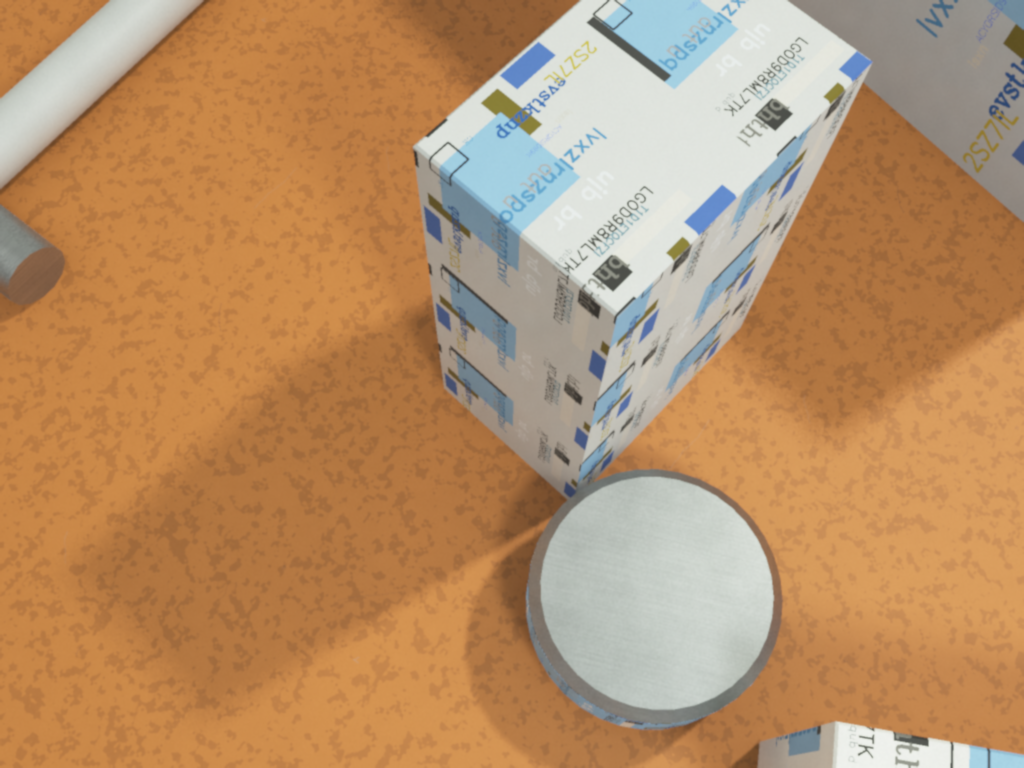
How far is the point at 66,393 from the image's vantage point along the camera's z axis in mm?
427

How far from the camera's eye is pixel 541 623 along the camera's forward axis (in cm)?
36.4

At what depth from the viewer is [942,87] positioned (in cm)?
44.6

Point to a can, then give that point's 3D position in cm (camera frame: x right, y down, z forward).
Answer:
(653,599), at (4.7, 7.1, 36.6)

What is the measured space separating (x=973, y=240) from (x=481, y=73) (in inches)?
8.56

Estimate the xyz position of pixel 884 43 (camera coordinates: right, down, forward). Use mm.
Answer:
(153, -140, 456)

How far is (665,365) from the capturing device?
14.14 inches

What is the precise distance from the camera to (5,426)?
1.385 ft

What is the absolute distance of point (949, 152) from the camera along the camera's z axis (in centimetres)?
46.6

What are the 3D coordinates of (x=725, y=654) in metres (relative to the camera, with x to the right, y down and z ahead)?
(0.069, 0.088, 0.360)

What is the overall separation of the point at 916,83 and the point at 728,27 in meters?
0.206

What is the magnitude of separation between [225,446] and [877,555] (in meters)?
0.246

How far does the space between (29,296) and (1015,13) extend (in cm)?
38.2

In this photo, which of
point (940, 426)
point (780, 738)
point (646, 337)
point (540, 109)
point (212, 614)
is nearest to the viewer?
point (540, 109)

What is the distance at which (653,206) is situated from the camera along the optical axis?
26.7cm

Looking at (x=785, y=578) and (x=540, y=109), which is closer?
(x=540, y=109)

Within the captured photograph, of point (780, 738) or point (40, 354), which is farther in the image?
point (40, 354)

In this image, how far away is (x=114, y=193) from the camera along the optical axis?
0.459m
